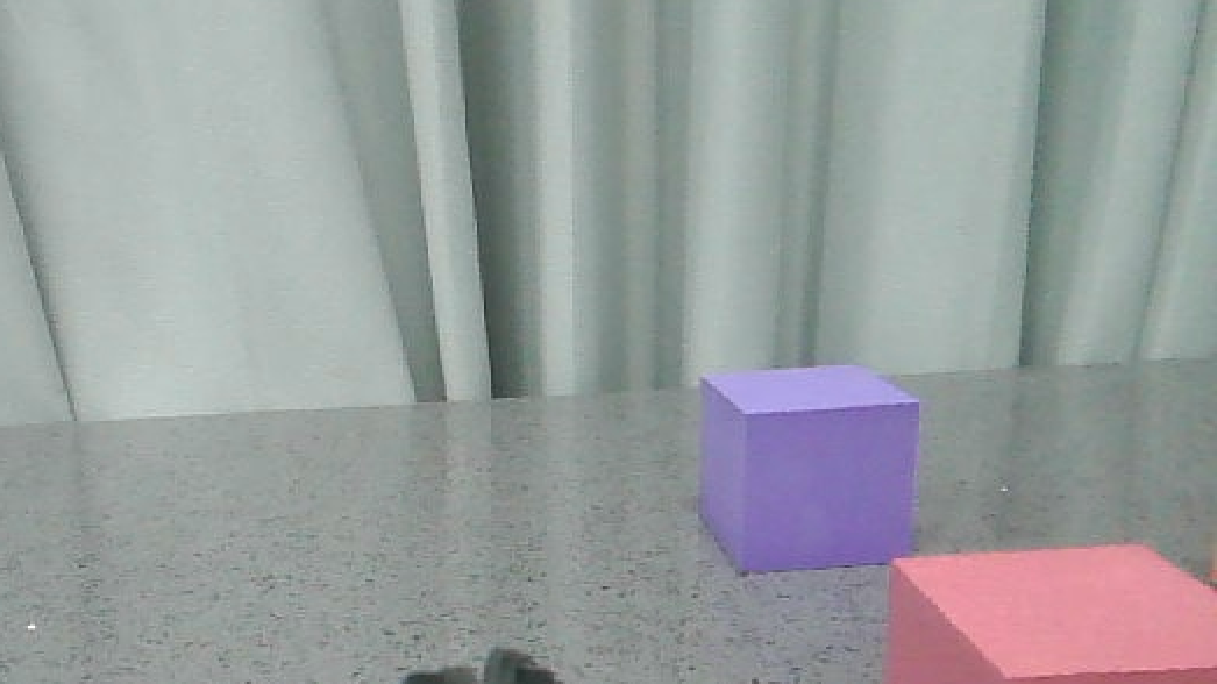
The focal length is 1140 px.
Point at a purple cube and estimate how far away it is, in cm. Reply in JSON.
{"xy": [806, 450], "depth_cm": 39.3}
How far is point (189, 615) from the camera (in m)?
0.402
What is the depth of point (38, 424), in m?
0.663
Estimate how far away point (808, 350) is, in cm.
70.1
